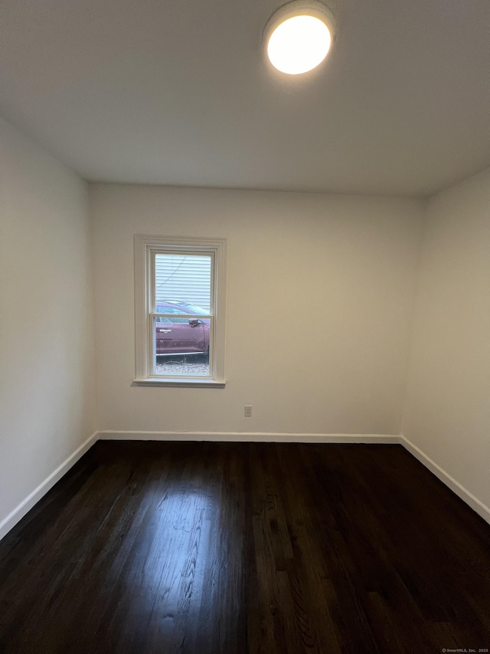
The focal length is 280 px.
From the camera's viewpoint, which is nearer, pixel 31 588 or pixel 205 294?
pixel 31 588

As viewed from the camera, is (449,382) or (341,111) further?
(449,382)

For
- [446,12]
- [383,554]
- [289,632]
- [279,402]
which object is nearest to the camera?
[446,12]

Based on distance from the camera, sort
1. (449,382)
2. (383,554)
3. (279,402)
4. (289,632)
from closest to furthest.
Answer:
(289,632)
(383,554)
(449,382)
(279,402)

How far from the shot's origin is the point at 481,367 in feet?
6.75

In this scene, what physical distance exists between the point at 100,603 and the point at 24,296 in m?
1.79

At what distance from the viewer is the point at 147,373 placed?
9.26 ft

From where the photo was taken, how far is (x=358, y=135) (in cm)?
163

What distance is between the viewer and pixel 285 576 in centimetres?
152

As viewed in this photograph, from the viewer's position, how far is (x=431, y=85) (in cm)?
122

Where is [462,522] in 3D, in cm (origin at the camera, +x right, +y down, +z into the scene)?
(153, 137, 195)

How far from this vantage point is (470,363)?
215cm

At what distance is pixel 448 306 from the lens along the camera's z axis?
2.39 metres

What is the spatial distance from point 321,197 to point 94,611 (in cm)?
323

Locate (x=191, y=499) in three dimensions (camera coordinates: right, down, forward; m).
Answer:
(-0.40, 1.29, 2.07)

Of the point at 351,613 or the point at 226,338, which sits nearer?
the point at 351,613

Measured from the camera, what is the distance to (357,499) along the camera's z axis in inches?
84.0

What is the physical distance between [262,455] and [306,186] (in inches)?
99.3

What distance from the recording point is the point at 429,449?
2.55 m

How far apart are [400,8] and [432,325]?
230 centimetres

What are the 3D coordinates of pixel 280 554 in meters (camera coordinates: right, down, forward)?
(0.21, 1.35, 1.65)

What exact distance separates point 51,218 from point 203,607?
8.51ft

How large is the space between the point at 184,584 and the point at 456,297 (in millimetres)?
2753
